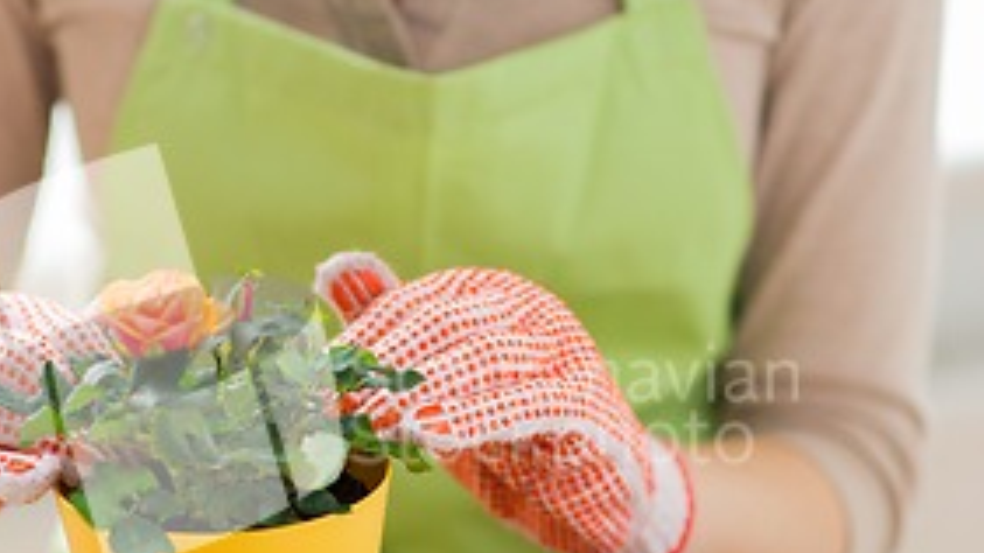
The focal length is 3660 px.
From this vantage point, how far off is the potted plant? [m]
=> 1.37 m.
